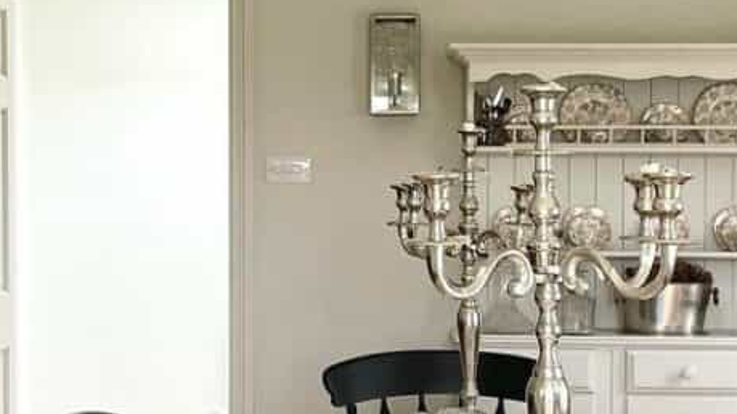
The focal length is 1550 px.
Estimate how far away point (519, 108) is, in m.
5.258
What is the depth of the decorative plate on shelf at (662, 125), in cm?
538.7
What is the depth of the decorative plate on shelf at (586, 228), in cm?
540.2
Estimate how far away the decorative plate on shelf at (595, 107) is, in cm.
545.7
